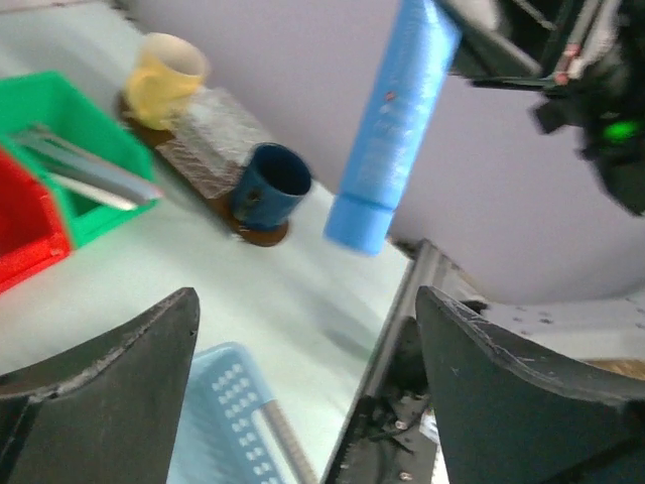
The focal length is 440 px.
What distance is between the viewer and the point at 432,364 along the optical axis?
0.128m

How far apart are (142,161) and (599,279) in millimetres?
759

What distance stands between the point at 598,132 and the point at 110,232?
1.574 ft

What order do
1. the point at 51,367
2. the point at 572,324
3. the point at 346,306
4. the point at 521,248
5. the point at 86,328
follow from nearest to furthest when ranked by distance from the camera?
the point at 51,367, the point at 86,328, the point at 572,324, the point at 346,306, the point at 521,248

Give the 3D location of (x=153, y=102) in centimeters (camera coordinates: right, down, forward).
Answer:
(-21.1, -17.4, 53.6)

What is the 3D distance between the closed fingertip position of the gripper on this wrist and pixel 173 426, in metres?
0.058

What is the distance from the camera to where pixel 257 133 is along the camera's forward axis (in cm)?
57.4

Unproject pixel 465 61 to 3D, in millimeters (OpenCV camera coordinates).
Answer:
(77, -97, 234)

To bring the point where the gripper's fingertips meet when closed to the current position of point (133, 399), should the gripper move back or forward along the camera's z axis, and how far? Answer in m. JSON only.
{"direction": "back", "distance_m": 0.060}

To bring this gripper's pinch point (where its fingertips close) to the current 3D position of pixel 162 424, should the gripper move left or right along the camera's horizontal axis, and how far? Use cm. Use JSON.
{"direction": "left", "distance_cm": 3.5}

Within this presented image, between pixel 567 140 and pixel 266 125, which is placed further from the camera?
pixel 266 125

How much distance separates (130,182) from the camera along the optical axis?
0.475 m

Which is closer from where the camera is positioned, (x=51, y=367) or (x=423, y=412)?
(x=51, y=367)

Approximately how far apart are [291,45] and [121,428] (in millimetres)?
756

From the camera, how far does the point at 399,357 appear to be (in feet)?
1.942

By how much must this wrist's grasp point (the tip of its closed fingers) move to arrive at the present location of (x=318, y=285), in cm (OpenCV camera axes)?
(-0.1, 4.3, 47.0)

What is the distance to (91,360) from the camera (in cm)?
8.3

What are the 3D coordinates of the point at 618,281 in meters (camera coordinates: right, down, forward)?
(0.511, 0.069, 0.753)

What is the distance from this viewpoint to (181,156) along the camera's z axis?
1.880 feet

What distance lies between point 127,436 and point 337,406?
0.465 m

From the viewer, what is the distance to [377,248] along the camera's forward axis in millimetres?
207

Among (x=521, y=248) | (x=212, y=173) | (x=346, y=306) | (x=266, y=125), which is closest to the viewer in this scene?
(x=212, y=173)

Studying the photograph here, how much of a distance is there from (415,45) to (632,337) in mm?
411

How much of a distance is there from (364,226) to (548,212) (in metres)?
0.645

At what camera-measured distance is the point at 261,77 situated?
2.593ft

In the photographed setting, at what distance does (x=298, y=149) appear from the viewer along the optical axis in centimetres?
84.3

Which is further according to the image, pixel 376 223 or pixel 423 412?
pixel 423 412
